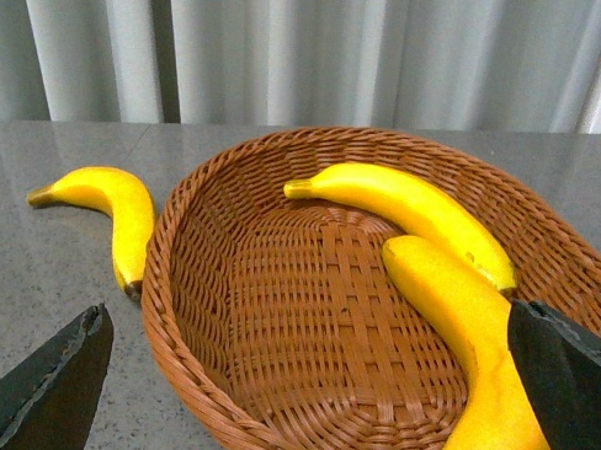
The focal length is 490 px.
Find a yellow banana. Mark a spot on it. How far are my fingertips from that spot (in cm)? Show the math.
Where the fingertips would meet: at (295, 315), depth ≈ 10.0 cm
Yellow banana: at (393, 193), depth ≈ 38.6 cm
Forward = object depth - fingertip depth = 38.6 - 10.0 = 28.6 cm
Right of the fingertips ≈ 10.0 cm
Down from the fingertips ≈ -3.2 cm
Total distance = sqrt(forward^2 + right^2 + down^2) = sqrt(28.6^2 + 10.0^2 + (-3.2)^2) = 30.5 cm
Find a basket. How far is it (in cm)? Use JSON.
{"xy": [286, 339], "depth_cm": 29.3}
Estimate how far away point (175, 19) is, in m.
0.584
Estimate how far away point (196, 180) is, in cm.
35.5
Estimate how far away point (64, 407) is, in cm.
7.9
